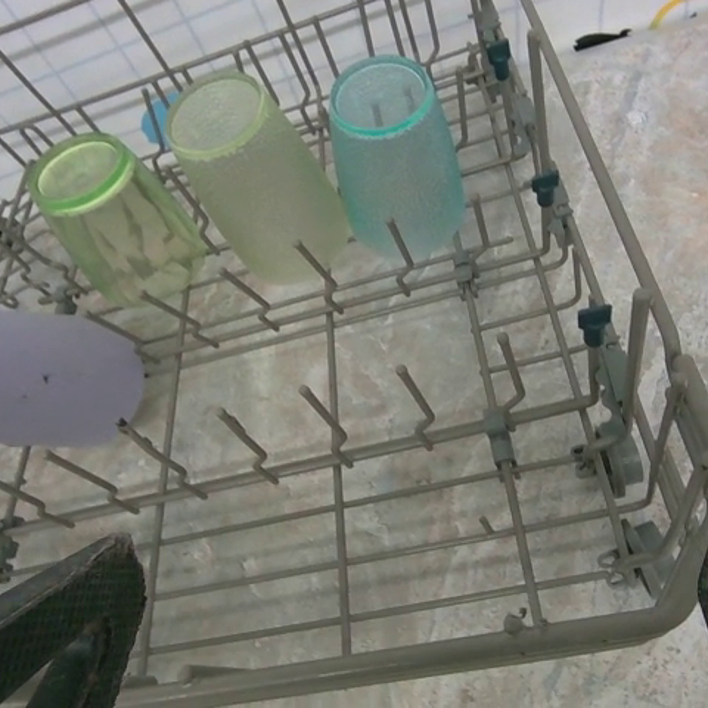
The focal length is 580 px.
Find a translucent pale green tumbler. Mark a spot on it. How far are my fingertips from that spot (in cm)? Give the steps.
Where the fingertips would meet: pixel (420, 565), depth: about 9.5 cm
Translucent pale green tumbler: pixel (123, 227), depth: about 35.1 cm
Forward = object depth - fingertip depth = 35.1 - 9.5 = 25.6 cm
Right of the fingertips: about -17.7 cm
Down from the fingertips: about -11.3 cm
Total distance = sqrt(forward^2 + right^2 + down^2) = sqrt(25.6^2 + (-17.7)^2 + (-11.3)^2) = 33.1 cm
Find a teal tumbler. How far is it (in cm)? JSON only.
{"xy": [394, 148], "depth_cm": 28.7}
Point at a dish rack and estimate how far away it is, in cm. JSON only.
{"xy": [391, 471], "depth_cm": 33.8}
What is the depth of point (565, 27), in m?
0.508
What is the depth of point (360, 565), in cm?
31.4
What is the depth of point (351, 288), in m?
0.408
